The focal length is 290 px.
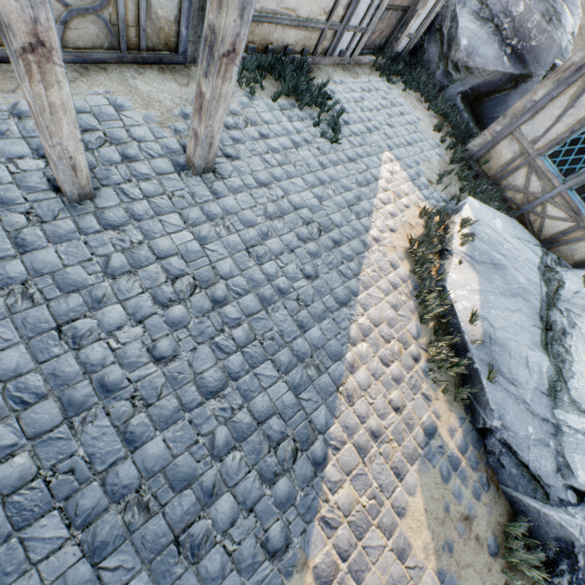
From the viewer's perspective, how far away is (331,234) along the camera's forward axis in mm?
4305

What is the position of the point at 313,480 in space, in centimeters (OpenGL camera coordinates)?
(21, -189, -294)

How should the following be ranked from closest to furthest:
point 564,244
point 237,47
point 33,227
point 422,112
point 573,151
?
point 237,47
point 33,227
point 573,151
point 564,244
point 422,112

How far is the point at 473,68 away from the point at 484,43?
1.66 feet

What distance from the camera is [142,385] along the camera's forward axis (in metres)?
2.63

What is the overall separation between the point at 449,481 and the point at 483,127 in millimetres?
8662

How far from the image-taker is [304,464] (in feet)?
9.70

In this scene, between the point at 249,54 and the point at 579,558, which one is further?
the point at 249,54

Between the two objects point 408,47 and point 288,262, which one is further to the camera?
point 408,47

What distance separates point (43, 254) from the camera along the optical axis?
2.68 metres

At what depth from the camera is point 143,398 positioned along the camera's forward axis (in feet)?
8.51

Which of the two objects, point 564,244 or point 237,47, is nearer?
point 237,47

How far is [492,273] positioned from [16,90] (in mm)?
6948

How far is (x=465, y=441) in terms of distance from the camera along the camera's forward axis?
3.93m

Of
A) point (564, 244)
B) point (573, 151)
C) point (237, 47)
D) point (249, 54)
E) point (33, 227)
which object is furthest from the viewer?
point (564, 244)

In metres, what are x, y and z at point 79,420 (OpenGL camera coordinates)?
(-1.72, -1.04, -2.36)

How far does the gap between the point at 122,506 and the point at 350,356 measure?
103 inches

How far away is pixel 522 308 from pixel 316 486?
4.48 metres

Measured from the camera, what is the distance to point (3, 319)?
2.39 m

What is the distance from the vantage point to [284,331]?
341 cm

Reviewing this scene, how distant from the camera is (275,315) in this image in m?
3.44

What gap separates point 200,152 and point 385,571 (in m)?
4.83

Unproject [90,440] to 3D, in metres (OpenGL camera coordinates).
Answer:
(-1.62, -1.18, -2.34)
